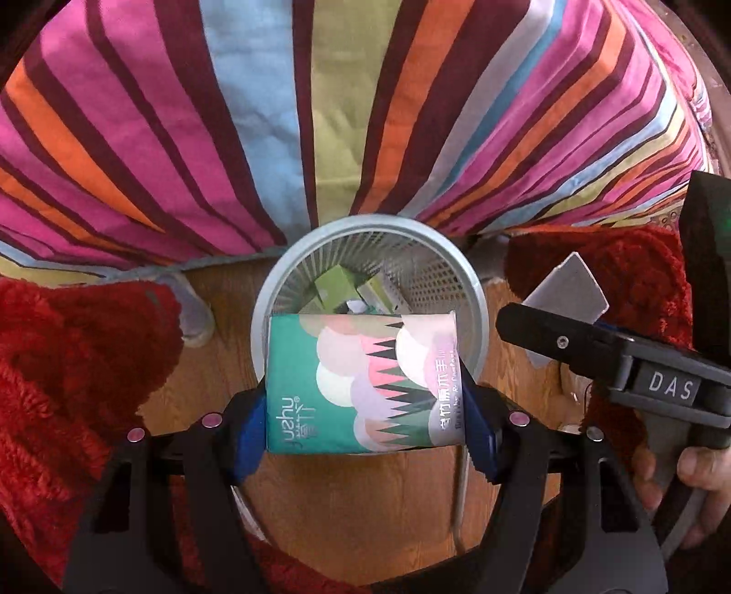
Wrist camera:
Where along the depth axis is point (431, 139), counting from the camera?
about 13.7 centimeters
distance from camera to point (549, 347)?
about 8.7 centimeters
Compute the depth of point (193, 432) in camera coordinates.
about 6.2 centimeters
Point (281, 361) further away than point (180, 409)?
no
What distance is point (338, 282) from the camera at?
about 38.5 centimeters
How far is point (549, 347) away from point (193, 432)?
about 12.2 centimeters
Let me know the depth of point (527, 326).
about 9.8 centimeters
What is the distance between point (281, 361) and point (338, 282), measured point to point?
about 30.0 centimeters
